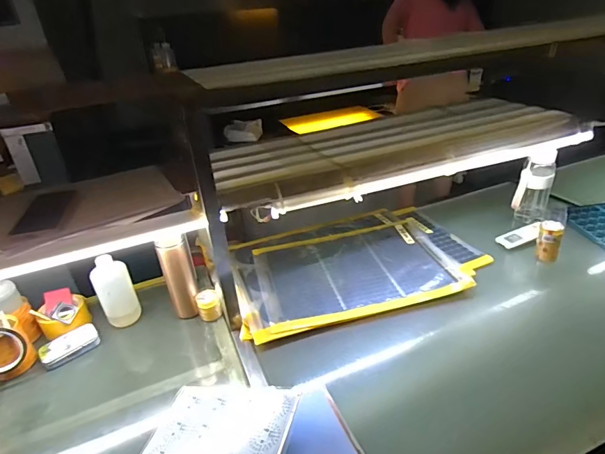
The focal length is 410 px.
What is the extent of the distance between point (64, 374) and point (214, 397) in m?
0.383

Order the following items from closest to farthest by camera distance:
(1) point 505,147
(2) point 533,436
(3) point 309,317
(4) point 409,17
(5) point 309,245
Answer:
(2) point 533,436 < (3) point 309,317 < (1) point 505,147 < (5) point 309,245 < (4) point 409,17

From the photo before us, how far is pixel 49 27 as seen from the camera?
215.7 cm

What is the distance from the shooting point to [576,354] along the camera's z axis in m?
0.903

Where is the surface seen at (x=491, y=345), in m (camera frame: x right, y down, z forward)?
(0.494, 0.309, 1.059)

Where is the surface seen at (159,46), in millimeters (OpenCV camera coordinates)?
(-811, -1022, 2304)

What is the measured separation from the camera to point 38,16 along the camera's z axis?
77.88 inches

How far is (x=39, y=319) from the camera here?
3.101 feet

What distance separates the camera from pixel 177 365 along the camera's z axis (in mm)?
1027

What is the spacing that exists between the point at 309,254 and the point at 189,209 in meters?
0.430

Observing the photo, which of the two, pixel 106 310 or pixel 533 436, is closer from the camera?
pixel 533 436

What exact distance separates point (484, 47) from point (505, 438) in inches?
32.58

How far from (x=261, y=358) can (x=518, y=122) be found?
0.878 metres

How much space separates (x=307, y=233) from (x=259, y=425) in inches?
25.93

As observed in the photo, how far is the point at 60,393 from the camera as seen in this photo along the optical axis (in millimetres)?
892

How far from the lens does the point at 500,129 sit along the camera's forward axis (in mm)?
1045

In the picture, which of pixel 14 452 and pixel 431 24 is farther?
pixel 431 24

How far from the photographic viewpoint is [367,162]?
2.946 ft

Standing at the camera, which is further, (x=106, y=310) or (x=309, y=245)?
(x=309, y=245)

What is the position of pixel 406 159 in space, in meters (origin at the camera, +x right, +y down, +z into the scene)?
(0.233, -0.152, 0.914)

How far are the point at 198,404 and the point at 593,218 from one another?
124.9 centimetres

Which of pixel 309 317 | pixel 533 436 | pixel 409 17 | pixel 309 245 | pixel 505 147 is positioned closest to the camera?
pixel 533 436

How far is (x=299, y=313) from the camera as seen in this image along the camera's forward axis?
0.936 meters
